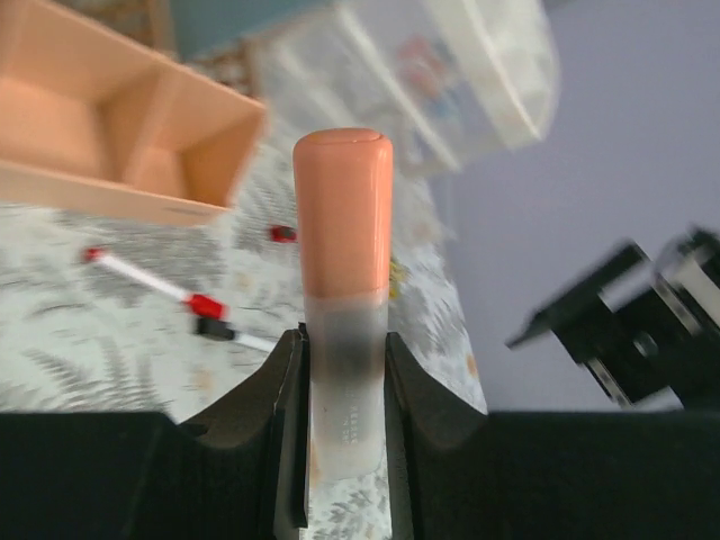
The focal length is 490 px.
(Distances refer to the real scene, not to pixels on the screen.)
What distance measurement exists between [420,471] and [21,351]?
26.0 cm

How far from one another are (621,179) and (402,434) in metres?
0.841

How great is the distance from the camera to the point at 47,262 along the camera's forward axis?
273 millimetres

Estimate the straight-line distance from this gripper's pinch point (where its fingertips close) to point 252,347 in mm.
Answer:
255

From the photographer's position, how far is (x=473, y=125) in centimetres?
52.1

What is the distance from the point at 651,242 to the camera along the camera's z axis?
776 millimetres

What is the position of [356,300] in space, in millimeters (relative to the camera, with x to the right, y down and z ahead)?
(-1, 8, 129)

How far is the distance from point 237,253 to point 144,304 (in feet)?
0.344

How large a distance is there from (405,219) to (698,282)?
439 mm

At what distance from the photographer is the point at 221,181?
0.359m

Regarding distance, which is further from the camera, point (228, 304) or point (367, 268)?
point (228, 304)

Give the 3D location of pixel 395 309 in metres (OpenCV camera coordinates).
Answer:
(0.046, 0.052, 0.631)

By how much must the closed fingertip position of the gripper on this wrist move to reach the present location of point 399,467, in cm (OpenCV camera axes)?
(1.2, 1.9, -5.4)

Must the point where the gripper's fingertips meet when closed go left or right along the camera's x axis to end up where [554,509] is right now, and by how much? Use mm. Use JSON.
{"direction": "right", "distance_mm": 17}

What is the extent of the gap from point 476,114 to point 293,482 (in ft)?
1.556

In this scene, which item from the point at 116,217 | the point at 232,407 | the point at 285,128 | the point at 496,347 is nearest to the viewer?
the point at 232,407

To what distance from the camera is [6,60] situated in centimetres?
24.3

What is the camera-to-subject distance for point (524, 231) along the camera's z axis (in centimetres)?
86.8

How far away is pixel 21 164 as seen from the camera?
0.770ft

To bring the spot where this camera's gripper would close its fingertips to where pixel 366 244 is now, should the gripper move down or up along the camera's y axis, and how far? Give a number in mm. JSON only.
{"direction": "up", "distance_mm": 27}

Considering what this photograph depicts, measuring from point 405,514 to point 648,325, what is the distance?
35.7cm

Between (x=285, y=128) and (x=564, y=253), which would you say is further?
(x=564, y=253)

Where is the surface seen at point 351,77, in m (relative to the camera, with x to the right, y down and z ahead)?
(-0.008, -0.176, 0.442)

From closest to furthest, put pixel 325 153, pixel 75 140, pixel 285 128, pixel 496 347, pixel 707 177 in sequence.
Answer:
pixel 325 153 → pixel 75 140 → pixel 285 128 → pixel 707 177 → pixel 496 347

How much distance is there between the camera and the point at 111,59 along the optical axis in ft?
0.848

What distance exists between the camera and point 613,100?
0.798m
